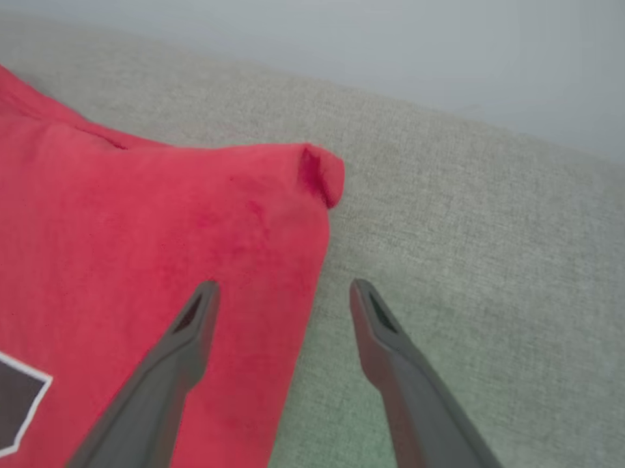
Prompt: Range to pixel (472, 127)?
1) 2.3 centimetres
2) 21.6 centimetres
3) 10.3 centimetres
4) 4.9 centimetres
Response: 2

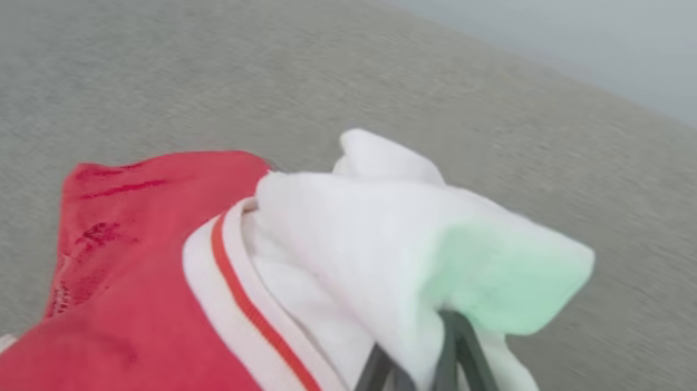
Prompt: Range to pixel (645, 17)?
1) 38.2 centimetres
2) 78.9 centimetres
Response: 1

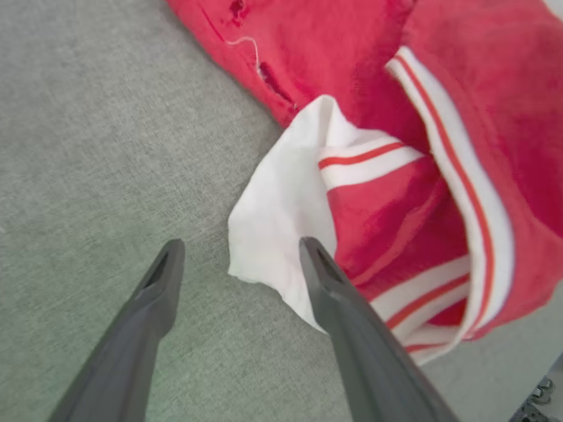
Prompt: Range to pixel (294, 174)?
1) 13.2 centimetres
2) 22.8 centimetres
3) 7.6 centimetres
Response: 1

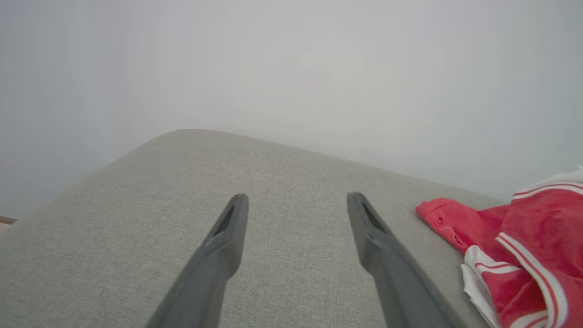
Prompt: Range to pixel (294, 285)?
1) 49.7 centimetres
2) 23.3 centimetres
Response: 2

